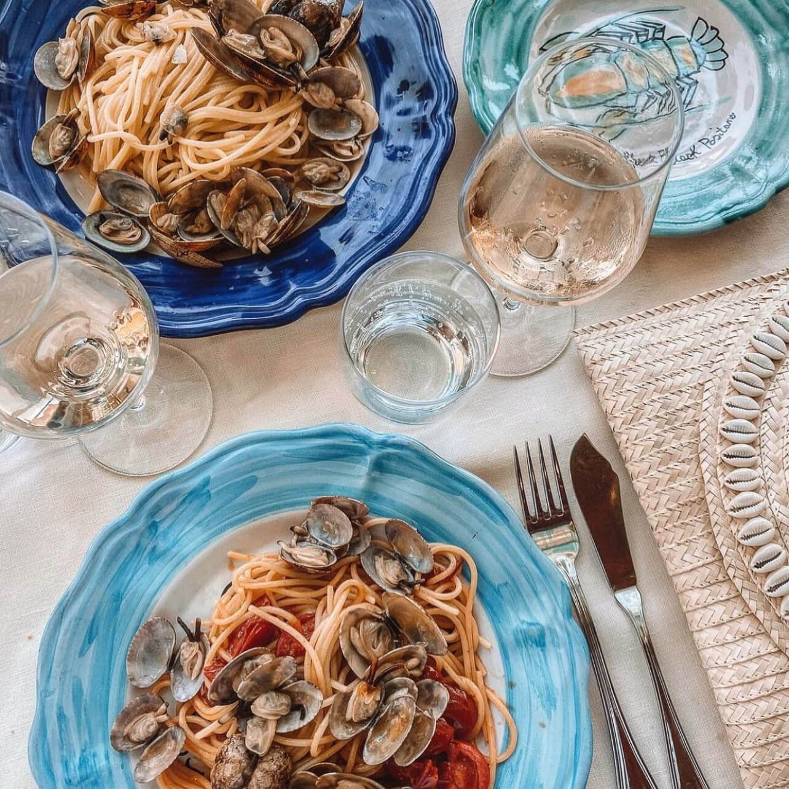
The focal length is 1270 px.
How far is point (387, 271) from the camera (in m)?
0.614
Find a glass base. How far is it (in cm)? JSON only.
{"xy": [157, 421], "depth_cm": 65.0}
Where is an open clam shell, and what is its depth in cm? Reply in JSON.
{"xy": [150, 652], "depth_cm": 59.3}
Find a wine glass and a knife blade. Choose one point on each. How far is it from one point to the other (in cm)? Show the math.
Wine glass: pixel (568, 188), depth: about 56.6 cm
Knife blade: pixel (603, 511), depth: about 63.6 cm
Difference across the image: about 15.3 cm
Depth difference = 63.6 - 56.6 = 7.0 cm
Distance = sqrt(difference across the image^2 + depth difference^2) = sqrt(15.3^2 + 7.0^2) = 16.8 cm
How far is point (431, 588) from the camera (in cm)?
60.9
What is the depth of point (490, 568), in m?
0.610
